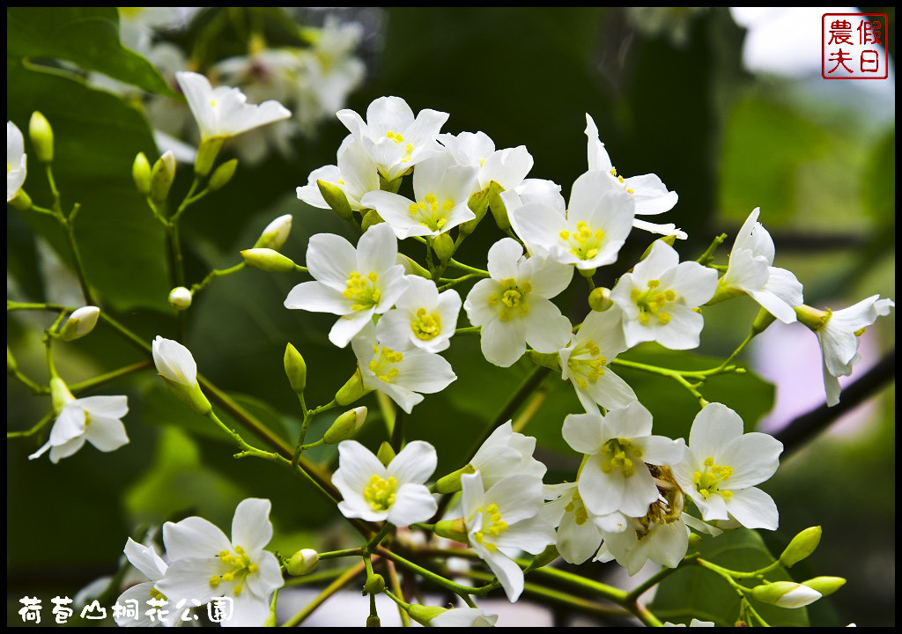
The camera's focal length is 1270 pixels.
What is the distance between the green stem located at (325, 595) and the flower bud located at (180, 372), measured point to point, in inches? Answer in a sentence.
A straight line from the green stem located at (325, 595) to the flower bud located at (180, 372) would be 3.5 in long.
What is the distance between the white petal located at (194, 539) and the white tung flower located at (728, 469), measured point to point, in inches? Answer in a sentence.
A straight line from the white petal located at (194, 539) to the white tung flower located at (728, 469) would be 6.3 in long.
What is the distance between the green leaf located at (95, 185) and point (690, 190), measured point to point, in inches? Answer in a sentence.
A straight line from the green leaf located at (95, 185) to point (690, 190) would be 13.7 in long.
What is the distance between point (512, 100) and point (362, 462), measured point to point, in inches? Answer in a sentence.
A straight line from point (512, 100) to point (362, 462) would be 15.5 in long.
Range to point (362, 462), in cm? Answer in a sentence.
Point (362, 462) appears at a camera distance of 36.3 cm.
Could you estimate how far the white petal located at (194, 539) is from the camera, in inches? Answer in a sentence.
The camera sees the white petal located at (194, 539) at a depth of 14.5 in.
